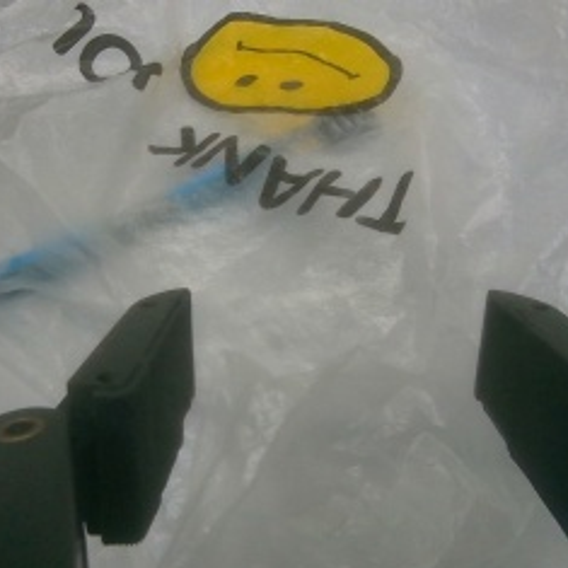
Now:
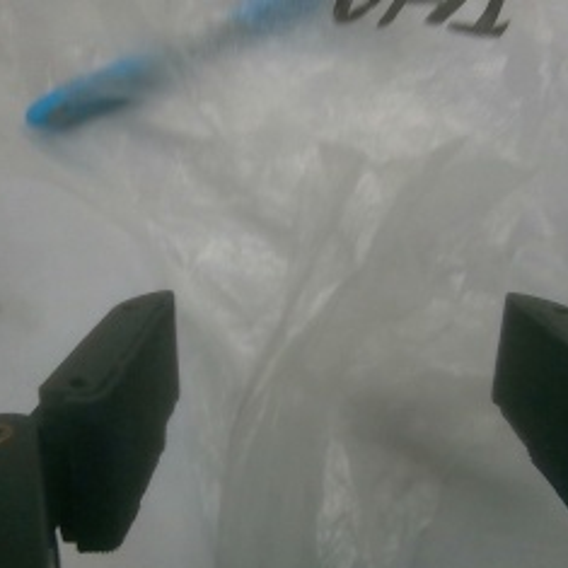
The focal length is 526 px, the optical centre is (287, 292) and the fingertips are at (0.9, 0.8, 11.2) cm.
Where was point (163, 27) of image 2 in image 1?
[104, 208]
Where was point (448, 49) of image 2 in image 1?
[356, 241]
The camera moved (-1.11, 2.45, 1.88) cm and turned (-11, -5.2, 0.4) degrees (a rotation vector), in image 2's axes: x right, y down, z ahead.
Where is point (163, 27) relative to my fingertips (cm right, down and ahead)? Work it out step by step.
Same point in image 1: (104, 208)
Lens distortion: small
Without the rotation = (104, 208) rotated by (11, 5.2, -0.4) degrees = (148, 105)
Disparity in y = 105 - 27 = 78 px
Pixels from centre = 105 - 292 = -187 px
Depth = (focal length * move down - pixels from centre * move ahead) / disparity = (526 * 2.45 - (-187) * 1.88) / 78 = (1288.7 - (-351.56)) / 78 = 1640.26 / 78 = 21.0 cm
Right of the camera = (x - centre x) * depth / focal length = (163 - 287) * 21.0 / 526 = -5.0 cm
Down from the camera = (y - centre y) * depth / focal length = (27 - 292) * 21.0 / 526 = -10.6 cm
Offset = (right, down, depth) - fingertips = (-5.0, -10.6, 21.0) - (0.9, 0.8, 11.2) = (-5.9, -11.4, 9.8) cm
Between the fingers? no
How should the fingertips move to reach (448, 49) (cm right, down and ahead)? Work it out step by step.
Same point in image 1: (356, 241)
Lens distortion: small
Without the rotation = (356, 241) rotated by (11, 5.2, -0.4) degrees = (408, 133)
Disparity in y = 133 - 49 = 84 px
Pixels from centre = 133 - 292 = -159 px
Depth = (focal length * move down - pixels from centre * move ahead) / disparity = (526 * 2.45 - (-159) * 1.88) / 84 = (1288.7 - (-298.92)) / 84 = 1587.62 / 84 = 18.9 cm
Right of the camera = (x - centre x) * depth / focal length = (448 - 287) * 18.9 / 526 = 5.8 cm
Down from the camera = (y - centre y) * depth / focal length = (49 - 292) * 18.9 / 526 = -8.7 cm
Offset = (right, down, depth) - fingertips = (5.8, -8.7, 18.9) - (0.9, 0.8, 11.2) = (4.9, -9.5, 7.7) cm
Between the fingers? no
